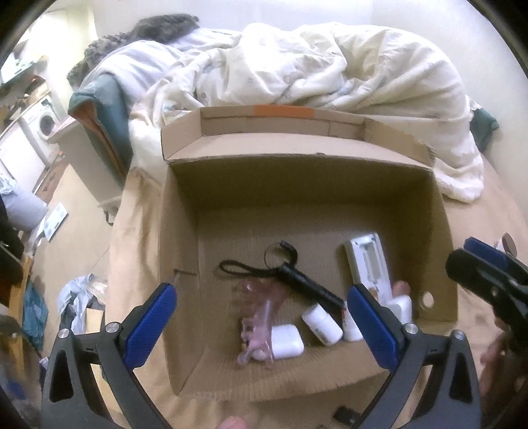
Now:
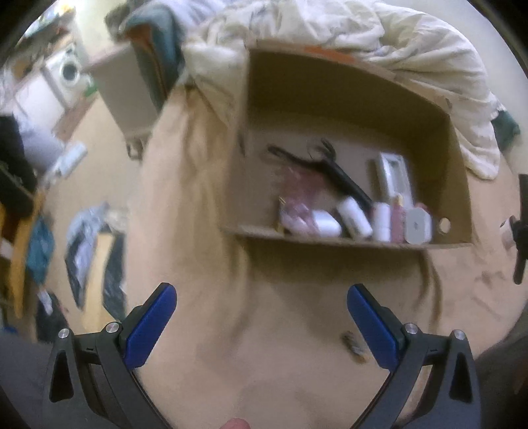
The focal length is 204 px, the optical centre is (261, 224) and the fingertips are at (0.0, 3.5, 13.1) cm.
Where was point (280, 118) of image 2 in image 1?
[230, 220]
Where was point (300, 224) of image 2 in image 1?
[259, 354]
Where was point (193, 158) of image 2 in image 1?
[151, 269]
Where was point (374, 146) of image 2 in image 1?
[343, 225]
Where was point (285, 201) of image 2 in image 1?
[245, 324]
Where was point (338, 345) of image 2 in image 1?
out of view
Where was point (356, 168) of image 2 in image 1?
[324, 260]
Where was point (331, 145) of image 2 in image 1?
[292, 245]
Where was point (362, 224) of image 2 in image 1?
[331, 332]
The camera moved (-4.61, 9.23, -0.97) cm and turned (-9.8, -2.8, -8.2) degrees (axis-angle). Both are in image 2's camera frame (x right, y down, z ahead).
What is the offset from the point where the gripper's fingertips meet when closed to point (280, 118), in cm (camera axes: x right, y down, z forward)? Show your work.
Match in image 1: (230, 220)
Lens distortion: too large to triangulate
Estimated depth ≈ 24.7 cm
Right of the camera ≈ 2.5 cm
Down from the camera ≈ -14.3 cm
Offset = (right, down, depth) − fingertips = (2.5, -14.3, 24.7) − (0.0, 3.5, 13.1) = (2.5, -17.8, 11.6) cm
Between the fingers? no
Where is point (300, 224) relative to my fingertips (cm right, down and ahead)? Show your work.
Match in image 1: (259, 354)
Lens distortion: too large to triangulate
Estimated depth ≈ 19.3 cm
Right of the camera = (x − centre x) × depth / focal length = (300 − 261) × 19.3 / 204 = 3.7 cm
Down from the camera = (y − centre y) × depth / focal length = (224 − 224) × 19.3 / 204 = 0.0 cm
Offset = (right, down, depth) − fingertips = (3.7, 0.0, 19.3) − (0.0, 3.5, 13.1) = (3.7, -3.5, 6.2) cm
Between the fingers? no
